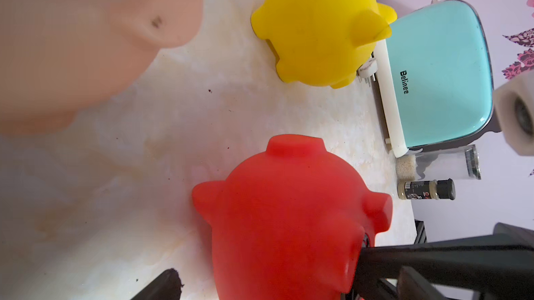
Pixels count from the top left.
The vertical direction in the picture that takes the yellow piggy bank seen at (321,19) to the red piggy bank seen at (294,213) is down.
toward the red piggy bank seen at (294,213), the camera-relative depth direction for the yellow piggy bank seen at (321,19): closer
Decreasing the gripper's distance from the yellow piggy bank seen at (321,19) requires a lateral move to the right.
